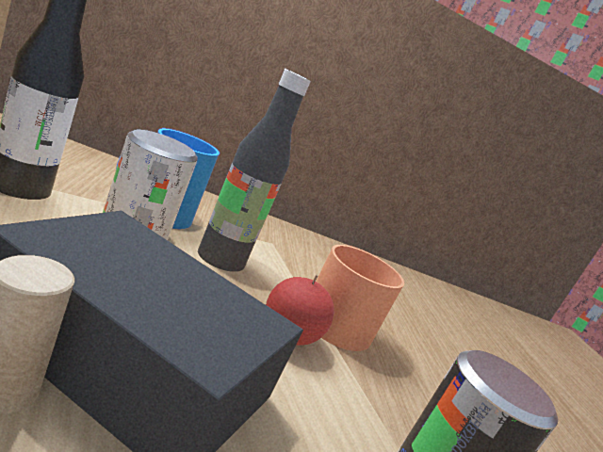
(1) If you stretched a string from the mug seen at x=357, y=296 straight to the bottle seen at x=253, y=181, how long would it be?
Solution: 165 millimetres.
(2) For the can seen at x=151, y=180 and the surface at x=199, y=193, which is farther from the camera?
Solution: The surface at x=199, y=193.
(3) The surface at x=510, y=402 is it farther from camera than the mug seen at x=357, y=296?
Solution: No.
(4) How far are the can seen at x=151, y=180 and the surface at x=282, y=189 from each other?
Solution: 395 millimetres.
(5) From where the camera sits, does the bottle seen at x=253, y=181 lie nearer than the surface at x=444, y=420?
Solution: No.
(6) Give the 3D distance separating the surface at x=152, y=83 and the surface at x=199, y=193.
Solution: 291 millimetres.
